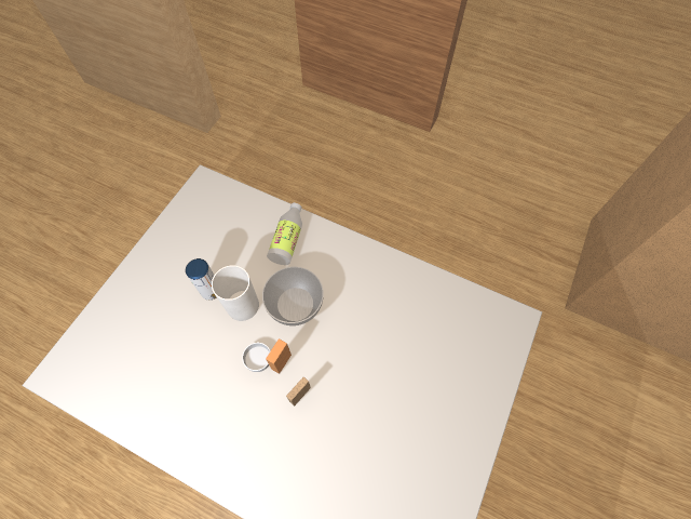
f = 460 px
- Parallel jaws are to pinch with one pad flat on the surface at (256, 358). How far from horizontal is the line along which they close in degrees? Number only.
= 90
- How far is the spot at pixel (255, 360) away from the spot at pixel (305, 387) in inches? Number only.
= 6.0
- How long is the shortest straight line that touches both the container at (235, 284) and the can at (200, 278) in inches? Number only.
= 0.9
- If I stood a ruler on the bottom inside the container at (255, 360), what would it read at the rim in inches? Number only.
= 0.8
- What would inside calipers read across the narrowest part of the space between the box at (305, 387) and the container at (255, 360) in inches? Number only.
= 3.5
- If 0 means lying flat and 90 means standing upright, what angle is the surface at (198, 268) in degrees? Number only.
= 1
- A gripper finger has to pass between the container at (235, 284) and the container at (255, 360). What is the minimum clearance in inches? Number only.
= 2.8
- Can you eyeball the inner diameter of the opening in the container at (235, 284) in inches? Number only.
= 3.2
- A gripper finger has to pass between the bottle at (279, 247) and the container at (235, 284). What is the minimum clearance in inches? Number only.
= 3.7
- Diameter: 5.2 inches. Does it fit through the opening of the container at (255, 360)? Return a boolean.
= False
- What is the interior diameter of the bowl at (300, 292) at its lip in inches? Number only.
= 5.5
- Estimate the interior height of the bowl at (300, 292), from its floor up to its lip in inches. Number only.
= 2.6
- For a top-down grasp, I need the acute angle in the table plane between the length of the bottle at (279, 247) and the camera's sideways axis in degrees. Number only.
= 77
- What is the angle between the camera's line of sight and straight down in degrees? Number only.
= 27
